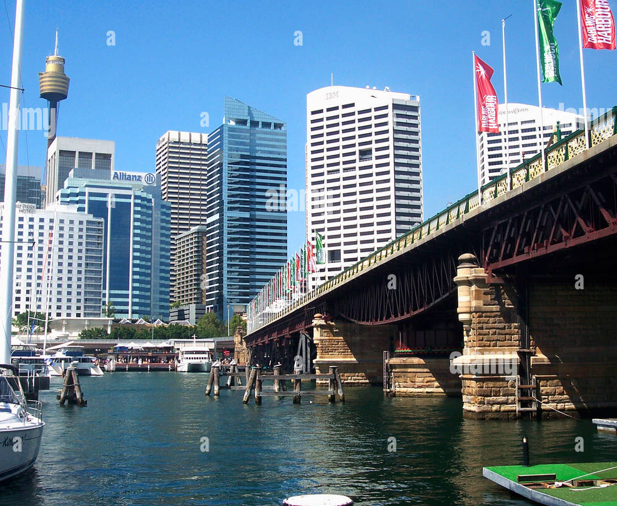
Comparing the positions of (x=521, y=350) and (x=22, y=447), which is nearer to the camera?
(x=22, y=447)

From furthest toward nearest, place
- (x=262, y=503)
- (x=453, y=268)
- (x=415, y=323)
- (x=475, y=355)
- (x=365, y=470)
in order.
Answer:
(x=415, y=323) → (x=453, y=268) → (x=475, y=355) → (x=365, y=470) → (x=262, y=503)

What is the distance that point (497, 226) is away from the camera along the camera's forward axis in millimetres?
37482

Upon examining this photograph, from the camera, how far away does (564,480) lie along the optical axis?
19.0 meters

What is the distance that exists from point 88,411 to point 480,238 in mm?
31291

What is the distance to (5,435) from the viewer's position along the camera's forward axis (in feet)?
72.9

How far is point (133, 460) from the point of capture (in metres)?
28.9

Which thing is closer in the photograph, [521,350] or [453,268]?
[521,350]

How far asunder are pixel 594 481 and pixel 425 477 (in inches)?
271

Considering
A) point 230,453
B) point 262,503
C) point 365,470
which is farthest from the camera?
point 230,453

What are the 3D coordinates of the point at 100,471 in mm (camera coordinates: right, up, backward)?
(-7521, -7897, -26052)

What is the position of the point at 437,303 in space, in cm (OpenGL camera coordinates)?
(860, -334, -4806)

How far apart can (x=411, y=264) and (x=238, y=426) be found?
61.2 ft

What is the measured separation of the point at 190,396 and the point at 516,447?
46.0m

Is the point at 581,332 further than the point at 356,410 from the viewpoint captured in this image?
No

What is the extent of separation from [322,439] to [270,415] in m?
14.0

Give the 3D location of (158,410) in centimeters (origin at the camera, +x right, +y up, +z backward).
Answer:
(-1114, -1169, -5343)

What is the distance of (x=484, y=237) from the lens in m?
39.4

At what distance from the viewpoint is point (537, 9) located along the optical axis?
32963 mm

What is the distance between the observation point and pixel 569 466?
21163 millimetres

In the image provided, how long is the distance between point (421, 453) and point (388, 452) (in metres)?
1.39

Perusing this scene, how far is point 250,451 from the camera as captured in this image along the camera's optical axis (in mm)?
31015

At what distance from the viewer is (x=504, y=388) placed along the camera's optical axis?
124ft
